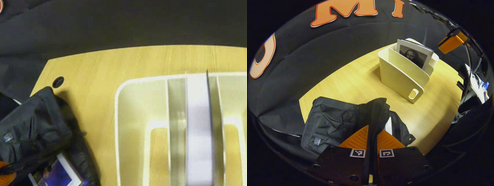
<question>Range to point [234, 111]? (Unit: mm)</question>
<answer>339 millimetres</answer>
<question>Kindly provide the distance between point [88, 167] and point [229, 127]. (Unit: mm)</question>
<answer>351 millimetres</answer>
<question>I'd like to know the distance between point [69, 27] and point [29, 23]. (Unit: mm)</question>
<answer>138 millimetres</answer>
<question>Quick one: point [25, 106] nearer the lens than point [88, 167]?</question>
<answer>No</answer>
